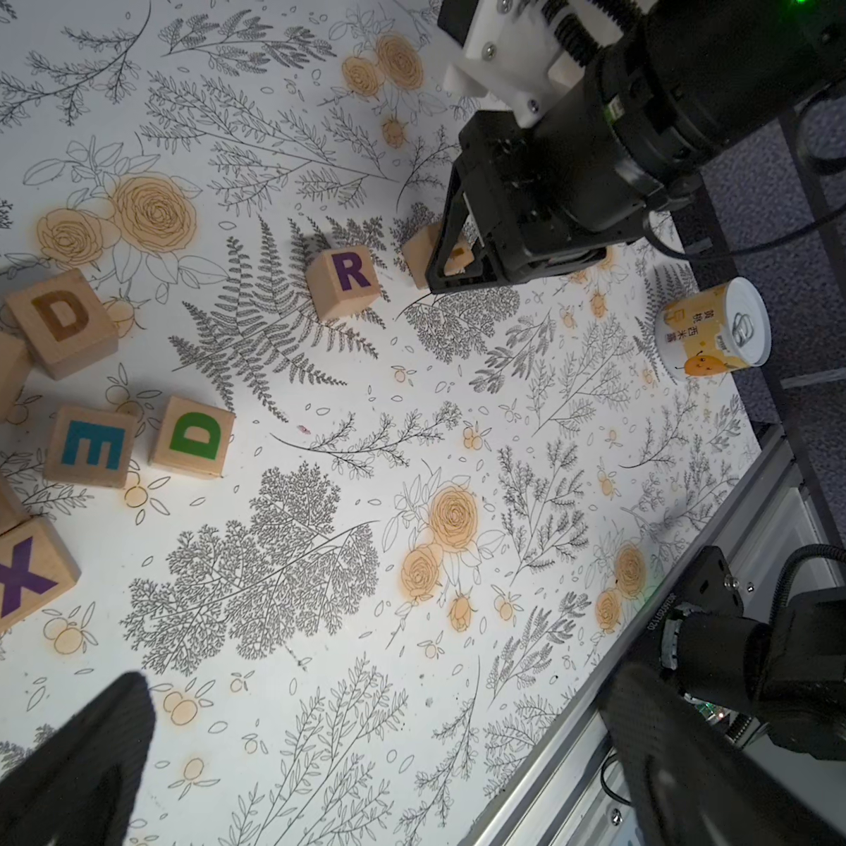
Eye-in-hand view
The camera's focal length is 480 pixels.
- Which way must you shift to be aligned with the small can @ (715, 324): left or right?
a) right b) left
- a
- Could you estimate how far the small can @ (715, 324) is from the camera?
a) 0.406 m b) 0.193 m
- a
